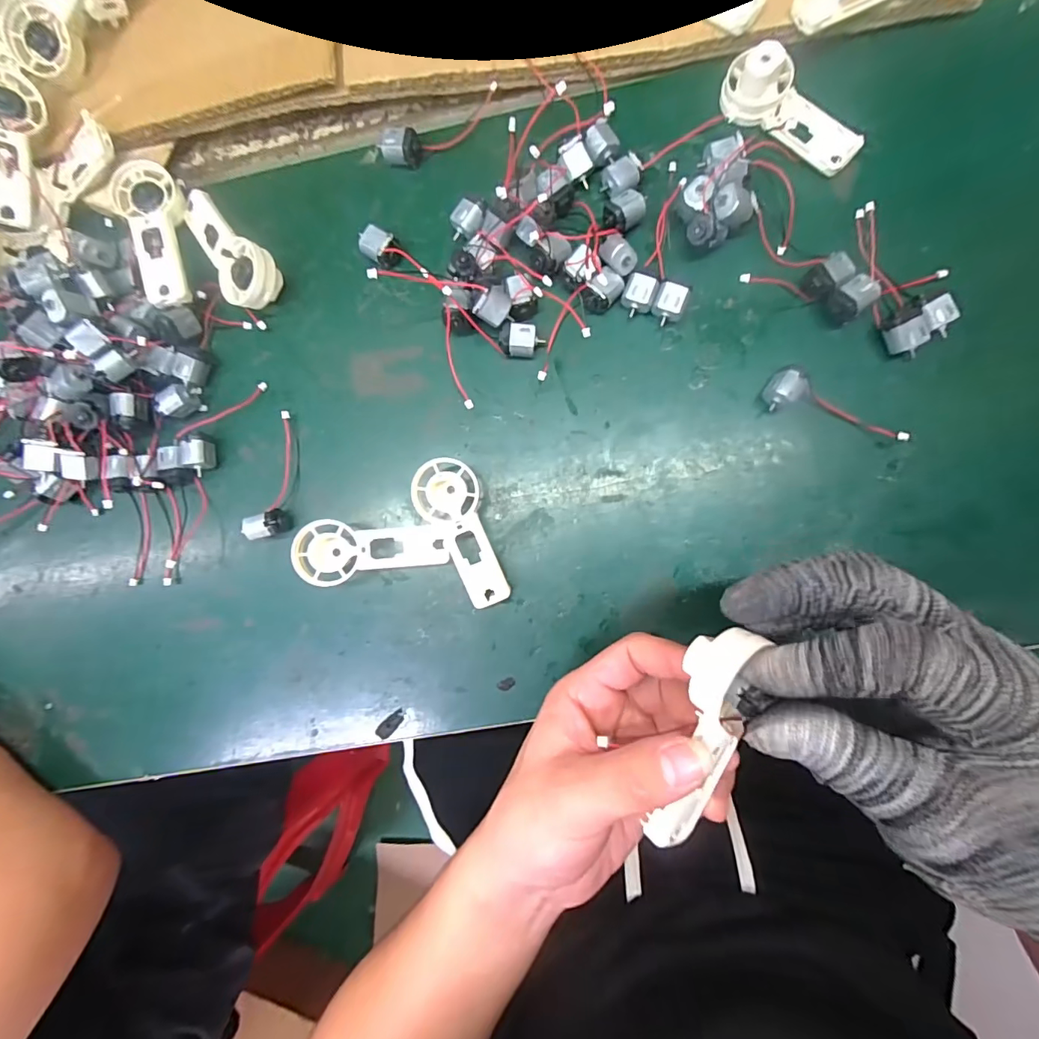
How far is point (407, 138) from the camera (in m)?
0.309
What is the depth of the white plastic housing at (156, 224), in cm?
31.3
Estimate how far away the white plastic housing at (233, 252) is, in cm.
32.0
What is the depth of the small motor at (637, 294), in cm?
29.8
